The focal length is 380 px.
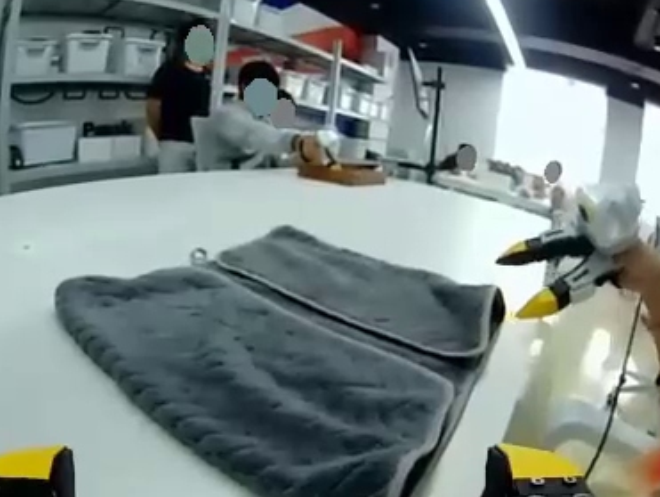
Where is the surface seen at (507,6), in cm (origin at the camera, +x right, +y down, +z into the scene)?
(218.2, -286.4, 341.0)

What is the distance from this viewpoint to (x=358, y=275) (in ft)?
1.557

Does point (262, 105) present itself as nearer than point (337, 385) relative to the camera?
No

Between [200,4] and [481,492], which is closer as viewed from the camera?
[481,492]

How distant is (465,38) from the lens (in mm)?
4695

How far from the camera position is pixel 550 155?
4805 millimetres

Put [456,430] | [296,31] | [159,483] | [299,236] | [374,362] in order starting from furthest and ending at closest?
[296,31], [299,236], [374,362], [456,430], [159,483]

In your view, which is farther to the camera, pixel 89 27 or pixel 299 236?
pixel 89 27

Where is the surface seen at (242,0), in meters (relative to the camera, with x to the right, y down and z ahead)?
(-0.608, -1.995, 2.487)

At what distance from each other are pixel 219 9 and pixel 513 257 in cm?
283.1

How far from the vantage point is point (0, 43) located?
1.485 metres

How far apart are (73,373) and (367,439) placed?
0.204 meters

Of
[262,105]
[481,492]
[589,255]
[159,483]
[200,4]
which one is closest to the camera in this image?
[159,483]

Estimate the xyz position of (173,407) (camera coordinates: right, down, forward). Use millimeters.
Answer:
(-90, 91, 191)

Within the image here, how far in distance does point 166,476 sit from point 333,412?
10.5 centimetres

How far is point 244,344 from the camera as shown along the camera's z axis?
0.273m

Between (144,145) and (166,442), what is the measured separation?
2.714 m

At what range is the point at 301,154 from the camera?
1.492 metres

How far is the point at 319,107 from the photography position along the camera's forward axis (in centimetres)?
366.0

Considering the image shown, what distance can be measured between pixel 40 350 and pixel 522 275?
699 mm

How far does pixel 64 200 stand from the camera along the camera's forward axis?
0.733m

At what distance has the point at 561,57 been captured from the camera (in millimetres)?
4255

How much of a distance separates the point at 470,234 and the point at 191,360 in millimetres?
780
